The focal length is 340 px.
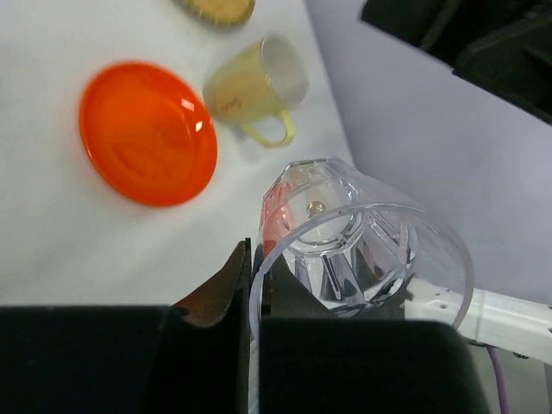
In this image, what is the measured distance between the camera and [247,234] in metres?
0.445

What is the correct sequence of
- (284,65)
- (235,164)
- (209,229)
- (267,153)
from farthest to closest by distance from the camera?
(267,153) → (235,164) → (209,229) → (284,65)

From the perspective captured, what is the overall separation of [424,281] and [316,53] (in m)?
0.591

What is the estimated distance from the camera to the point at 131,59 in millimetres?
352

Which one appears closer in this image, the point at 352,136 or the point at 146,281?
the point at 146,281

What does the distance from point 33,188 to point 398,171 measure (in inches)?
24.58

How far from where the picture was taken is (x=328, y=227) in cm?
16.7

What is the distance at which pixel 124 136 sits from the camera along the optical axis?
0.330 m

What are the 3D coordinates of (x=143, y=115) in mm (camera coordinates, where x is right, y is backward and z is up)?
(-136, -348, 97)

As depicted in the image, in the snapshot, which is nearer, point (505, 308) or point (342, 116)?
point (505, 308)

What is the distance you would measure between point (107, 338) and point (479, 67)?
0.187 m

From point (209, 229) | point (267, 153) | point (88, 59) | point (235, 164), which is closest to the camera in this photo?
point (88, 59)

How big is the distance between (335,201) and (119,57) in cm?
32.3

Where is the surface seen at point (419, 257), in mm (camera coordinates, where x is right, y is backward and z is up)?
(65, -151, -22)

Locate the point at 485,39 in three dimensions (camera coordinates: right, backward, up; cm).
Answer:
(9.6, -15.2, 7.7)

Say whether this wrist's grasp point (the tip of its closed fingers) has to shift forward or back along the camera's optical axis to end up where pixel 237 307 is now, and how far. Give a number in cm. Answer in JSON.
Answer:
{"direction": "back", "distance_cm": 7.1}

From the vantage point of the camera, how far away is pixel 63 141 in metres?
0.294

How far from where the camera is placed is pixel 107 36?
1.100 feet

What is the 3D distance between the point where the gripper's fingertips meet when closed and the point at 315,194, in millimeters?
36

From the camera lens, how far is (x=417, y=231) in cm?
14.7

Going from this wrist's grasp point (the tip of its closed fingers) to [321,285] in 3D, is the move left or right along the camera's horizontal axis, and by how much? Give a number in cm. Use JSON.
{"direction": "right", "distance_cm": 2.8}

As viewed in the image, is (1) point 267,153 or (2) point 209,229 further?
(1) point 267,153

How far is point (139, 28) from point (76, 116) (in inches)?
5.17

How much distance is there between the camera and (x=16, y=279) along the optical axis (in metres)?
0.258

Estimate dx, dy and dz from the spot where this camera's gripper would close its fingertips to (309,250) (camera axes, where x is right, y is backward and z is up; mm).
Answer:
(23, -18, -3)

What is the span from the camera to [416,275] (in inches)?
6.02

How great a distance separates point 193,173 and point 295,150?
218 millimetres
